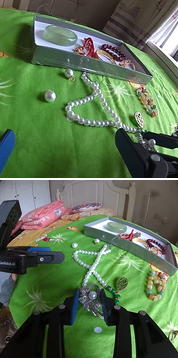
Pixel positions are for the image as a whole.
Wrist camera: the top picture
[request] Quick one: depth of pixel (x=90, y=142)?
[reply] 14.5 cm
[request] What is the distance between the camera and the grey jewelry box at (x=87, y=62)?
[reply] 22.0 cm
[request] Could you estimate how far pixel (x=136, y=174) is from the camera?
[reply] 7.3 cm
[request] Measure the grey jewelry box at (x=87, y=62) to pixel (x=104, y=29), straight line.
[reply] 83.5 cm
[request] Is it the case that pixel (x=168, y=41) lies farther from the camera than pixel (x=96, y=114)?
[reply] yes
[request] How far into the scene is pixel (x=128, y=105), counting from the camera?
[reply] 23.4 cm
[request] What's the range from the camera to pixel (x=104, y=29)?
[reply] 94.1 cm
